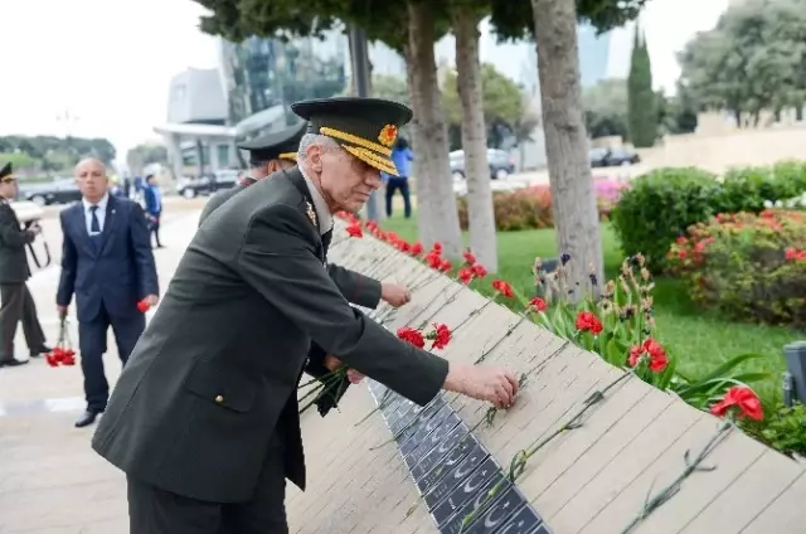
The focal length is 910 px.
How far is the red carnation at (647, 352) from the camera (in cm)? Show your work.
Edges: (627, 357), (668, 358)
True size ≈ 11.7 cm
Apparent size = √((668 − 627)² + (358 − 357)²) = 41 px
Distance = focal length × true size ÷ apparent size = 910 × 11.7 ÷ 41 = 259.7 cm
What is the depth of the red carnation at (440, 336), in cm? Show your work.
Edges: (439, 323), (439, 349)
True size ≈ 8.3 cm
Apparent size = 349 − 323 = 26 px
Distance = focal length × true size ÷ apparent size = 910 × 8.3 ÷ 26 = 290.5 cm
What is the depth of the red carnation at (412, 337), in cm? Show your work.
Edges: (397, 330), (425, 344)
True size ≈ 10.2 cm
Apparent size = √((425 − 397)² + (344 − 330)²) = 31 px
Distance = focal length × true size ÷ apparent size = 910 × 10.2 ÷ 31 = 299.4 cm
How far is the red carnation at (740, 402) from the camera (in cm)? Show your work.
Edges: (709, 408), (764, 413)
True size ≈ 10.9 cm
Apparent size = √((764 − 709)² + (413 − 408)²) = 55 px
Distance = focal length × true size ÷ apparent size = 910 × 10.9 ÷ 55 = 180.3 cm
